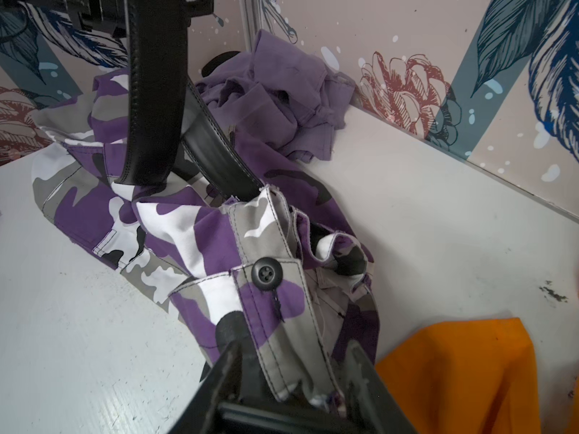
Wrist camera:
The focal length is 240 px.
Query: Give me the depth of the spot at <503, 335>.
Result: The depth at the spot at <503, 335> is 26.8 centimetres.
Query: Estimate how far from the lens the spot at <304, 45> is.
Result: Relative to the camera, the spot at <304, 45> sits at a depth of 62.2 centimetres.
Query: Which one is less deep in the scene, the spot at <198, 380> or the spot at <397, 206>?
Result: Checking the spot at <198, 380> against the spot at <397, 206>, the one with less depth is the spot at <198, 380>.
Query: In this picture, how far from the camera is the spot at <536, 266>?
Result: From where the picture was taken, the spot at <536, 266> is about 32.3 centimetres away.
